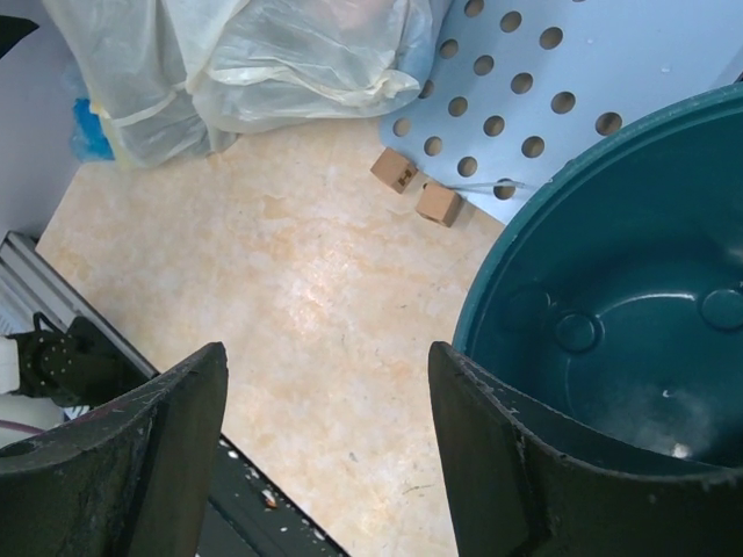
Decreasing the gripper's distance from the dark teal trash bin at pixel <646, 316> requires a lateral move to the right.
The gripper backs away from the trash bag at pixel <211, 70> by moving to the right.
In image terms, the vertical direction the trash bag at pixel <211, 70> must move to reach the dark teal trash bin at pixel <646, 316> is down.
